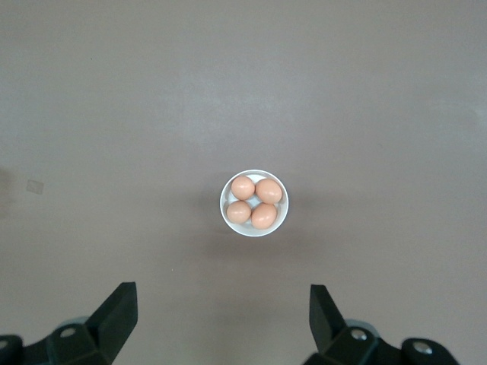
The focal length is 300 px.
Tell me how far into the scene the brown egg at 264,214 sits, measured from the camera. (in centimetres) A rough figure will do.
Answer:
52cm
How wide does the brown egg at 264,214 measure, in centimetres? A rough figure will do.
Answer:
4cm
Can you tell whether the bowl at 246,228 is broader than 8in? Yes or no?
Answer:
no
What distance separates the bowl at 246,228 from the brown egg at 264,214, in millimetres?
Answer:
43mm
